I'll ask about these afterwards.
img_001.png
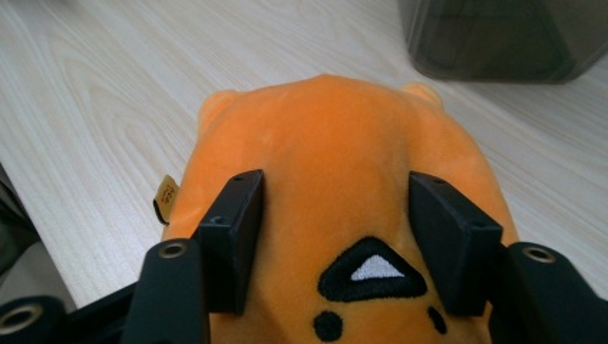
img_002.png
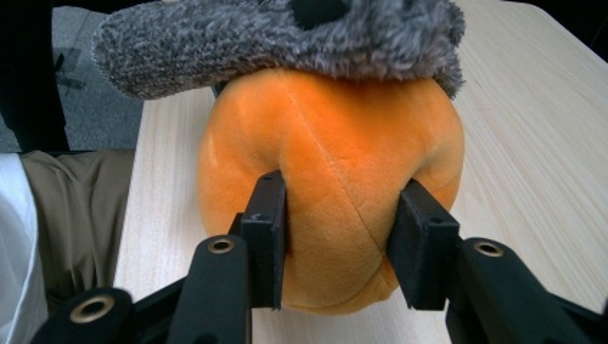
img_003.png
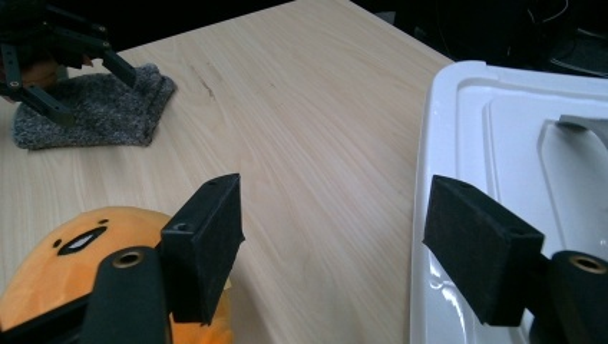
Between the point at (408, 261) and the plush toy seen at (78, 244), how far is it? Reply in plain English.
About 0.244 meters apart.
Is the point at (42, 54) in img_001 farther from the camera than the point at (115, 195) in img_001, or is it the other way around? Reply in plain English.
The point at (42, 54) in img_001 is farther.
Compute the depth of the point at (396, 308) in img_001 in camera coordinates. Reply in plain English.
It's 0.078 meters away.
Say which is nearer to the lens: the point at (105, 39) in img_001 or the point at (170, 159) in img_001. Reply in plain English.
The point at (170, 159) in img_001 is nearer.
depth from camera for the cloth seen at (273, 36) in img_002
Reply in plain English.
It's roughly 0.084 meters from the lens.
